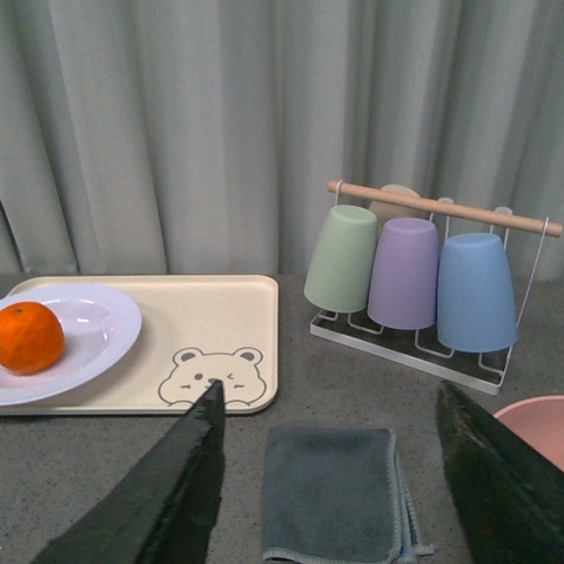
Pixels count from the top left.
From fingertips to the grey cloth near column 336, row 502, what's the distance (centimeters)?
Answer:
Roughly 32.3 centimeters.
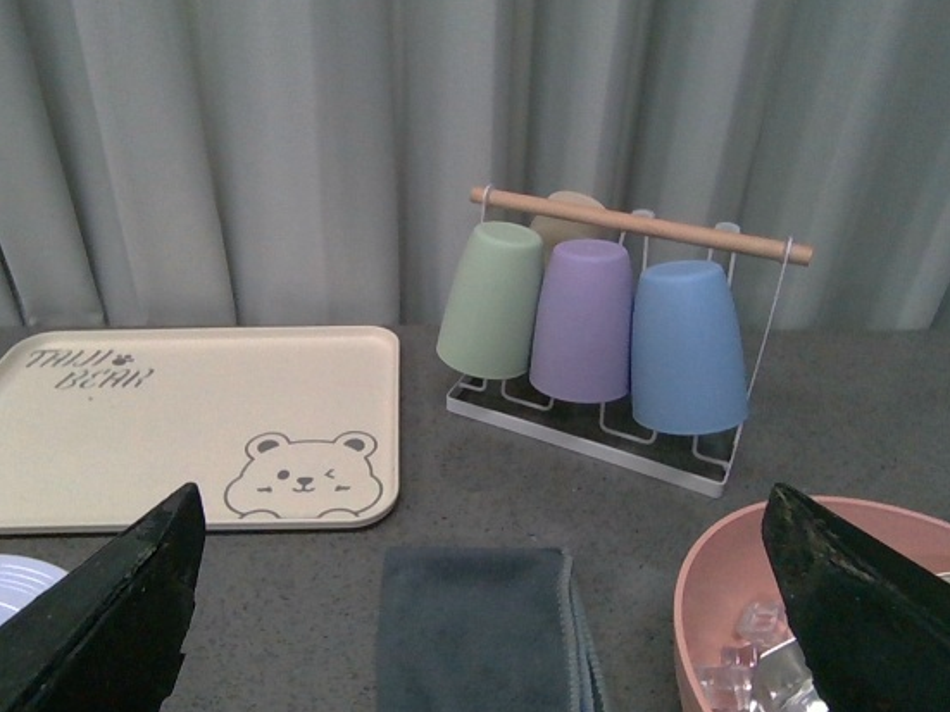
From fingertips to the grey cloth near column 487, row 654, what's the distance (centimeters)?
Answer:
Roughly 32.2 centimeters.
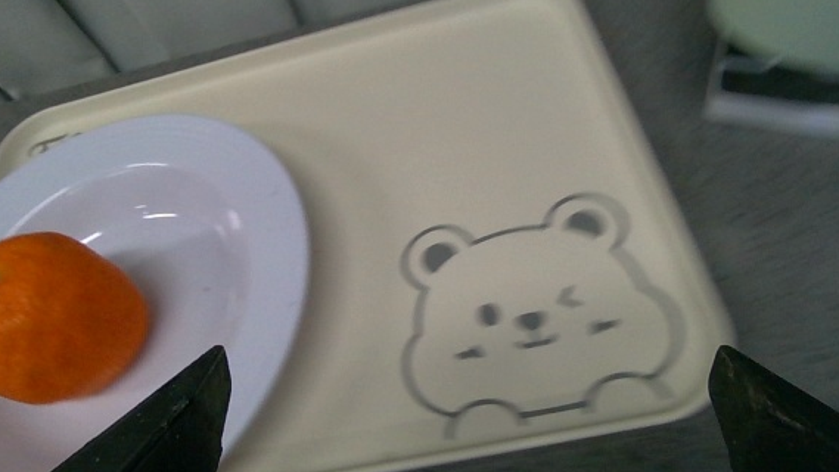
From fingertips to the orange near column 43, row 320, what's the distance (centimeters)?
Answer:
Roughly 20.1 centimeters.
